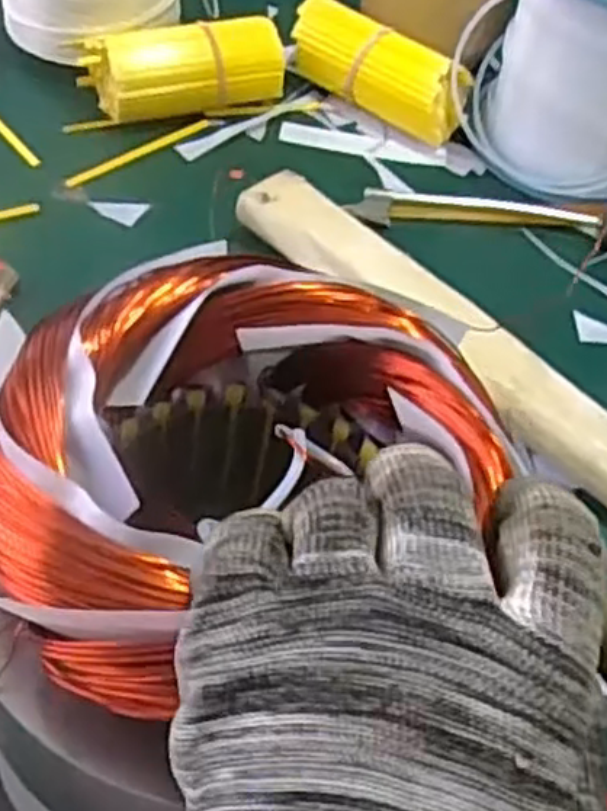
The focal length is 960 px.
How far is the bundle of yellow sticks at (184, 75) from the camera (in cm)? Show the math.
Endpoints: (91, 83), (285, 55)
Actual span ≈ 12.5 cm
Span in the image = sqrt((285 - 91)^2 + (83 - 55)^2) = 196 px
Depth = focal length * actual span / span in the image = 960 * 12.5 / 196 = 61.2 cm
